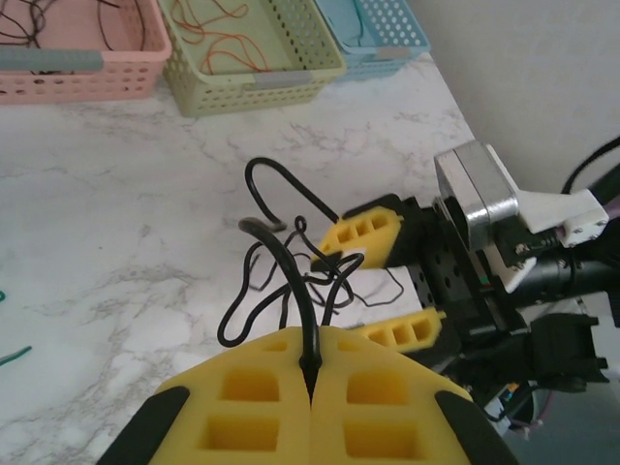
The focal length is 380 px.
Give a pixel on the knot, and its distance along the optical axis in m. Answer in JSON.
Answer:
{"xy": [292, 266], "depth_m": 0.092}

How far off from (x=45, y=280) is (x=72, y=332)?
0.166 feet

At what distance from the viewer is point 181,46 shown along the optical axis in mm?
369

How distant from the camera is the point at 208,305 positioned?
379mm

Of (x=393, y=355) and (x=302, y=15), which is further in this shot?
(x=302, y=15)

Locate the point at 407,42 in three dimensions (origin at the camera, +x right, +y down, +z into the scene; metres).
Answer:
(0.167, -0.319, 0.633)

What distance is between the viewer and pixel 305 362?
0.245ft

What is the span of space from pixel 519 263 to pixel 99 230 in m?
0.345

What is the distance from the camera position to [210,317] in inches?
14.82

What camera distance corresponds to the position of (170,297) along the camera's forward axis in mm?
364

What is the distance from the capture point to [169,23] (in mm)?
372

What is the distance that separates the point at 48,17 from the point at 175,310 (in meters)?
0.336

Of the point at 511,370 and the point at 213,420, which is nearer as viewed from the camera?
the point at 213,420

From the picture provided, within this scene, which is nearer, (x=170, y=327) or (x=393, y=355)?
(x=393, y=355)

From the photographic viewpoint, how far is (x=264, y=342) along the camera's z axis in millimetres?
82

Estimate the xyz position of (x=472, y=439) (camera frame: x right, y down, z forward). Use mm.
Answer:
(24, 30, 54)

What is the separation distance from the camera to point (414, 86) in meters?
0.696

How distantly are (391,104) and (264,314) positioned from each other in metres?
0.433
